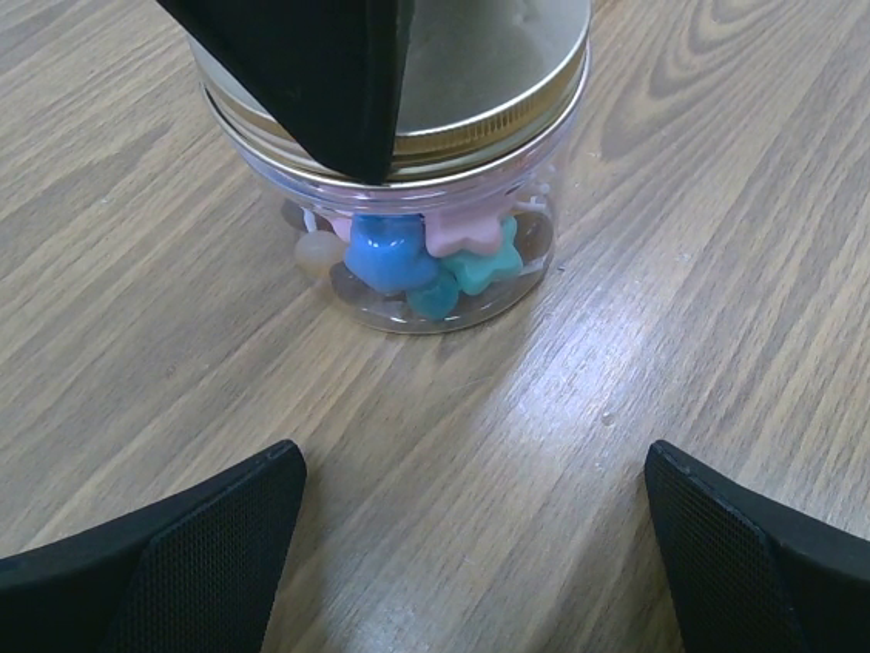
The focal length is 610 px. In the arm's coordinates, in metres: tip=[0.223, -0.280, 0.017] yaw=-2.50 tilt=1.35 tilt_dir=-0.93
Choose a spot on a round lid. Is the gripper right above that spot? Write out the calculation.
Round lid: pixel (491, 65)
Spot straight below the gripper: (472, 463)
Gap right in the picture ≈ 0.006 m
Gap up in the picture ≈ 0.053 m
Picture right, in the arm's axes = (cos(yaw), sin(yaw)) = (cos(-2.50), sin(-2.50)) = (-0.801, -0.598)
Picture up, in the arm's axes = (-sin(yaw), cos(yaw)) = (0.598, -0.801)
Move = gap right × picture right + gap up × picture up = 0.006 × (-0.801, -0.598) + 0.053 × (0.598, -0.801) = (0.027, -0.046) m
Goal = tip + move = (0.223, -0.280) + (0.027, -0.046) = (0.250, -0.326) m
Distance to move = √(0.027² + (-0.046)²) = 0.053 m
Lined up (within 0.02 m)? 0.053 ≥ 0.02, so no
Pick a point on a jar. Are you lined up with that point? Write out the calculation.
Jar: pixel (429, 250)
Spot straight below the gripper: (472, 463)
Gap right in the picture ≈ -0.009 m
Gap up in the picture ≈ 0.040 m
Picture right, in the arm's axes = (cos(yaw), sin(yaw)) = (cos(-2.50), sin(-2.50)) = (-0.801, -0.598)
Picture up, in the arm's axes = (-sin(yaw), cos(yaw)) = (0.598, -0.801)
Move = gap right × picture right + gap up × picture up = -0.009 × (-0.801, -0.598) + 0.040 × (0.598, -0.801) = (0.031, -0.027) m
Goal = tip + move = (0.223, -0.280) + (0.031, -0.027) = (0.254, -0.307) m
Distance to move = √(0.031² + (-0.027)²) = 0.041 m
Lined up (within 0.02 m)? 0.041 ≥ 0.02, so no
